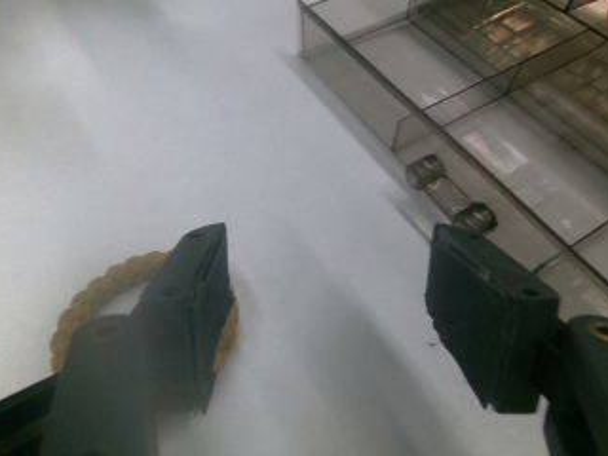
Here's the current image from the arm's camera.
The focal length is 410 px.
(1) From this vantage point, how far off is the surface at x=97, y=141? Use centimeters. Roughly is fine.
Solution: 18 centimeters
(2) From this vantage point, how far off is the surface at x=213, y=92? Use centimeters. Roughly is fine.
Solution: 20 centimeters
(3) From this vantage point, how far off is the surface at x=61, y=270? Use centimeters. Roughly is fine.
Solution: 15 centimeters
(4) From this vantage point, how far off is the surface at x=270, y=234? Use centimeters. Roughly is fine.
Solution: 15 centimeters
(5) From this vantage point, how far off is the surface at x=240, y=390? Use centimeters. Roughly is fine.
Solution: 12 centimeters
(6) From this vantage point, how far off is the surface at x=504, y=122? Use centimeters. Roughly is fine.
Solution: 18 centimeters
